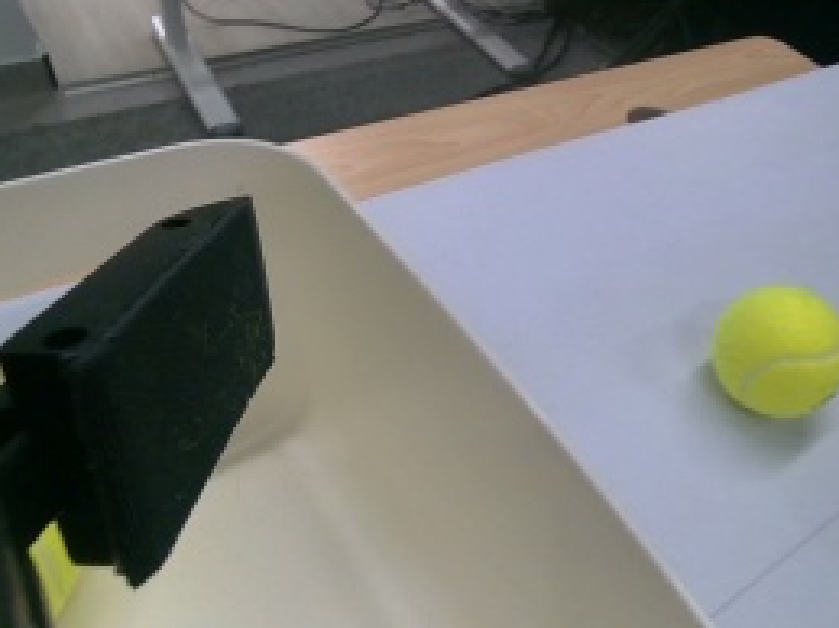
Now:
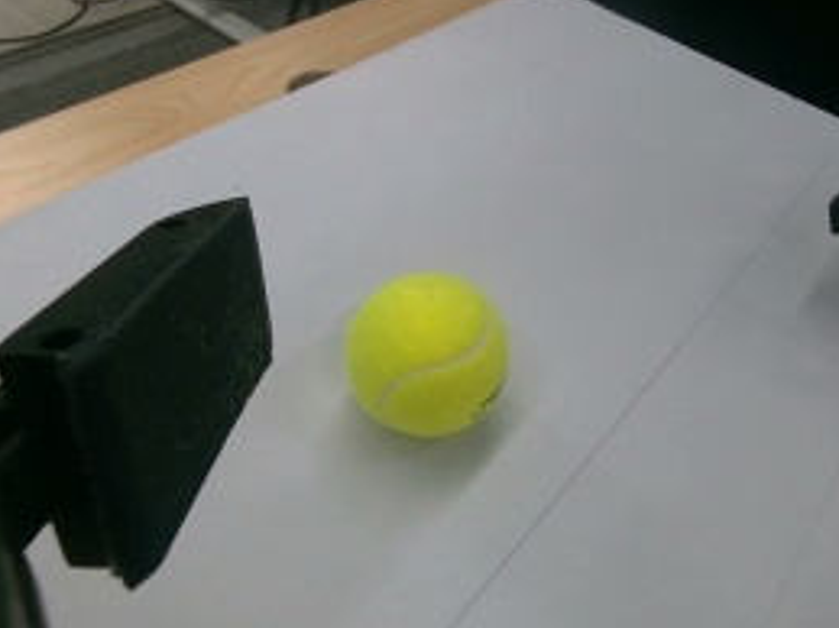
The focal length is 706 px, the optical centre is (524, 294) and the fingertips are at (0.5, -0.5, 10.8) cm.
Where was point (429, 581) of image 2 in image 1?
[763, 526]
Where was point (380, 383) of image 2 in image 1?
[755, 364]
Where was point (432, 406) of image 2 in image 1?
[793, 390]
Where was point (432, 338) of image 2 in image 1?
[805, 336]
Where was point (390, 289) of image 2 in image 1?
[769, 292]
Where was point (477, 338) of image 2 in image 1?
[838, 344]
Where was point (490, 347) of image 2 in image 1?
out of view
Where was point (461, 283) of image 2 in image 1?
[821, 299]
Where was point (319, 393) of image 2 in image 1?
[673, 365]
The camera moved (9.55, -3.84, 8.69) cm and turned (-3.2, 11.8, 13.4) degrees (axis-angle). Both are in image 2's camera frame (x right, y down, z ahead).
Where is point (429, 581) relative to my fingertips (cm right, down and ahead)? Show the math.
In image 1: (763, 526)
Lens distortion: small
With the camera's turn undone = (763, 526) rotated by (3.2, -11.8, -13.4) degrees = (647, 432)
Shift in x = 647 - 429 = 218 px
Pixels from centre = 647 - 524 = 123 px
Depth = (focal length · move right - pixels from centre · move ahead) / shift = (706 · 9.55 - 123 · 8.69) / 218 = (6742.3 - 1068.87) / 218 = 5673.43 / 218 = 26.0 cm
Right of the camera = (x - centre x) · depth / focal length = (429 - 524) · 26.0 / 706 = -3.5 cm
Down from the camera = (y - centre y) · depth / focal length = (581 - 294) · 26.0 / 706 = 10.6 cm
From the fingertips = (right, down, depth) - fingertips = (-3.5, 10.6, 26.0) - (0.5, -0.5, 10.8) = (-4.0, 11.1, 15.2) cm
Would closing now pinch that exact spot? no
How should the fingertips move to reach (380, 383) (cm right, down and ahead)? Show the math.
In image 1: (755, 364)
Lens distortion: small
With the camera's turn undone = (755, 364) rotated by (3.2, -11.8, -13.4) degrees = (608, 286)
Shift in x = 608 - 380 = 228 px
Pixels from centre = 608 - 524 = 84 px
Depth = (focal length · move right - pixels from centre · move ahead) / shift = (706 · 9.55 - 84 · 8.69) / 228 = (6742.3 - 729.96) / 228 = 6012.34 / 228 = 26.4 cm
Right of the camera = (x - centre x) · depth / focal length = (380 - 524) · 26.4 / 706 = -5.4 cm
Down from the camera = (y - centre y) · depth / focal length = (383 - 294) · 26.4 / 706 = 3.3 cm
From the fingertips = (right, down, depth) - fingertips = (-5.4, 3.3, 26.4) - (0.5, -0.5, 10.8) = (-5.9, 3.8, 15.6) cm
Would closing now pinch that exact spot? no
